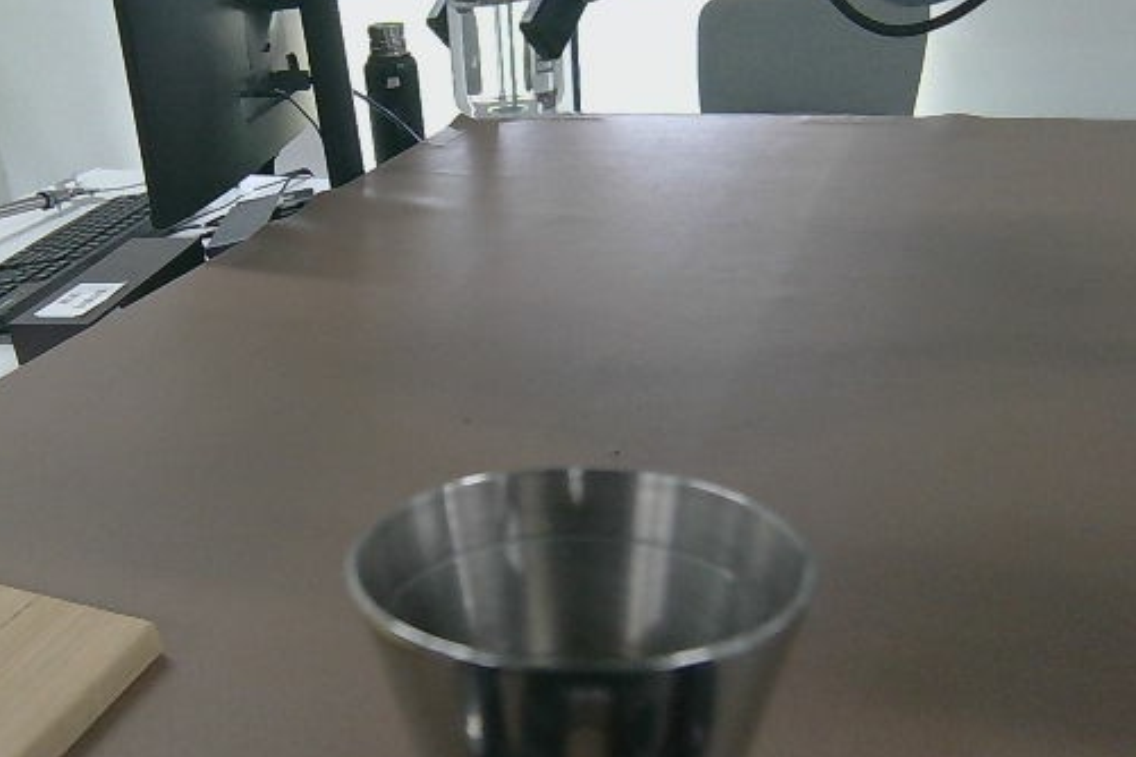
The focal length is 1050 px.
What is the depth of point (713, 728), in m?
0.177
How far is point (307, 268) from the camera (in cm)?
88.8
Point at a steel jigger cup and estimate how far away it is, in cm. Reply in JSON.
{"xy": [633, 683], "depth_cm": 16.2}
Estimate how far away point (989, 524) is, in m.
0.490
